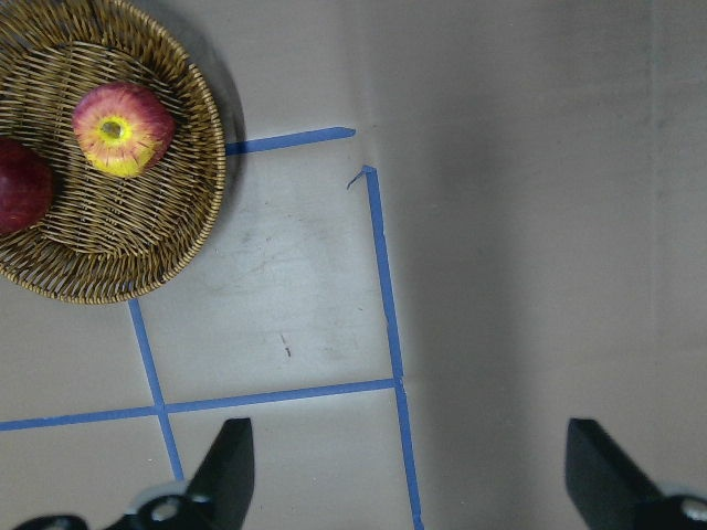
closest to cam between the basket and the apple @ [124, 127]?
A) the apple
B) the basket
A
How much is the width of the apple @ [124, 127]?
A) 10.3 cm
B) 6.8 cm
B
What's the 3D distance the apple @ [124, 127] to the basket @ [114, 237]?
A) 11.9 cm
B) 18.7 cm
A
